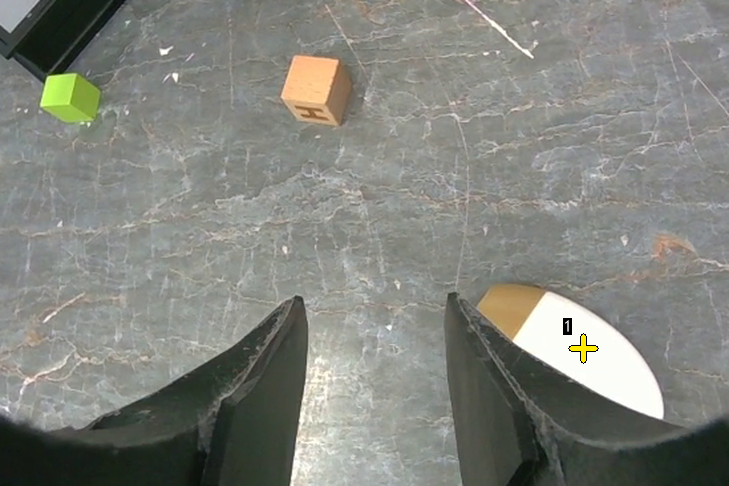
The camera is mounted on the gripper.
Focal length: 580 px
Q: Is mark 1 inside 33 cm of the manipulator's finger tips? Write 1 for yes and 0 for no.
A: 1
